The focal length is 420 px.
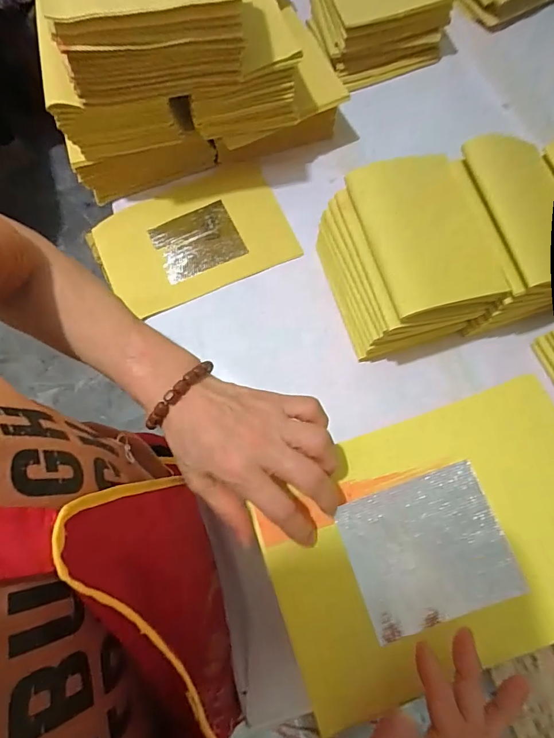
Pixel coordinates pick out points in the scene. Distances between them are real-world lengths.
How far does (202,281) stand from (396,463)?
1.054ft

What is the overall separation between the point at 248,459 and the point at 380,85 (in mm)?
634

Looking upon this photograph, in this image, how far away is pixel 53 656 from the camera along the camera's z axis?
155 millimetres

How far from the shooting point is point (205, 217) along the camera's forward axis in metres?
0.534

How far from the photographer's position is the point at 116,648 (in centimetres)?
18.8

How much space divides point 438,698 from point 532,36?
2.915 feet

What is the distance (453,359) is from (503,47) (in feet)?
1.848

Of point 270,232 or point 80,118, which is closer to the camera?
point 80,118

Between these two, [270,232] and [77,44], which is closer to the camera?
[77,44]

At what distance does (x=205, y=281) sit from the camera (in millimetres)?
505

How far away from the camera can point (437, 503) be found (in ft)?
0.959

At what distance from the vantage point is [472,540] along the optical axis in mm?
283

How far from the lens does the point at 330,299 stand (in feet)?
1.643

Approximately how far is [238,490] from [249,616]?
221mm

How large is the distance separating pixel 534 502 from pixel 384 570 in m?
0.116

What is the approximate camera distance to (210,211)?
53.7cm

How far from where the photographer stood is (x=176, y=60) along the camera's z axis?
0.386m

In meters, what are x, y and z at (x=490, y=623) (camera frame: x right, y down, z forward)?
(0.137, 0.163, 0.266)

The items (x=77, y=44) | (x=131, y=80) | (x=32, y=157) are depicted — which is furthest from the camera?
(x=32, y=157)

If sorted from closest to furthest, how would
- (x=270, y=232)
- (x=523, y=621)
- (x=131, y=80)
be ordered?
(x=523, y=621), (x=131, y=80), (x=270, y=232)

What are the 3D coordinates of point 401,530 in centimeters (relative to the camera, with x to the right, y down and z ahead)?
(8.6, 11.2, 28.8)

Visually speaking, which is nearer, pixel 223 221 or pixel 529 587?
pixel 529 587

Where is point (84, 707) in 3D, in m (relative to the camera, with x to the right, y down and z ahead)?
(-0.074, 0.129, 0.159)
